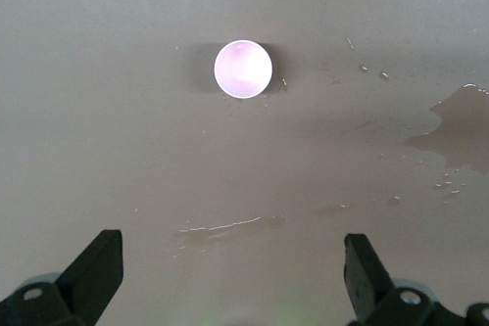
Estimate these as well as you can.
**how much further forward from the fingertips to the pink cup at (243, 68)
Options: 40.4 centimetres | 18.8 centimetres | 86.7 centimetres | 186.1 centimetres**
40.4 centimetres

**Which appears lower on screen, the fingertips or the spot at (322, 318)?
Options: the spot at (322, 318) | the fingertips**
the spot at (322, 318)

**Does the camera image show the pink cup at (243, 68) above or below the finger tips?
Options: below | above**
above

